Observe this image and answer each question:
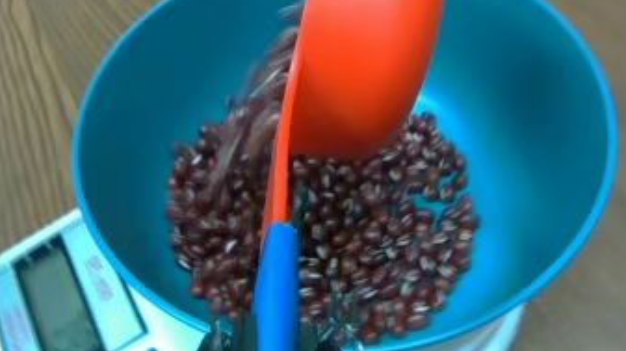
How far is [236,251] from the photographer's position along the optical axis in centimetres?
21.0

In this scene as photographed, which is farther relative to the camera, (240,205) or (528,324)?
(528,324)

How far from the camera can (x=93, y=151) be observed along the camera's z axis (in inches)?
7.68

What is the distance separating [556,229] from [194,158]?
132 mm

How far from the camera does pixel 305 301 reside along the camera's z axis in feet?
0.678

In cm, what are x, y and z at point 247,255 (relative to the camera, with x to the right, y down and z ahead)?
(-2.3, 2.7, 20.9)

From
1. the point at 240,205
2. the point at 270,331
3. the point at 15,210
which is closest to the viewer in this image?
the point at 270,331

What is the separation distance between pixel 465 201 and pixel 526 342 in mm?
64

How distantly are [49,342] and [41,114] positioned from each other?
0.496 ft

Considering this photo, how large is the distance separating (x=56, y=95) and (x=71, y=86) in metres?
0.010

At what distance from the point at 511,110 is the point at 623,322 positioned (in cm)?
10.0

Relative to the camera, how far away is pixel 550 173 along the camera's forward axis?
0.664 ft

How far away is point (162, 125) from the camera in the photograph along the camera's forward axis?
0.236 m

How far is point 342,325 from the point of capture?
20.3 cm

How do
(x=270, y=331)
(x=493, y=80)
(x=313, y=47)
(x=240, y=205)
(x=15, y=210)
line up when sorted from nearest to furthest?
(x=270, y=331)
(x=313, y=47)
(x=240, y=205)
(x=493, y=80)
(x=15, y=210)

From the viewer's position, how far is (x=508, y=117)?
23.3 cm

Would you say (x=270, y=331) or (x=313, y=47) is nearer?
(x=270, y=331)

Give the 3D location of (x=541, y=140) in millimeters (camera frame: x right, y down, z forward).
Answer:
(79, -12, 212)

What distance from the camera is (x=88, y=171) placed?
0.188m

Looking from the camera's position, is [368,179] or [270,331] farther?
[368,179]

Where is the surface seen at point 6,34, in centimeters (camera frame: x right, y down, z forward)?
(-20.2, -9.3, 38.5)

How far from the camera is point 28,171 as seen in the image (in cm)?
31.6

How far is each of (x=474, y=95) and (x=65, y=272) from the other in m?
0.187
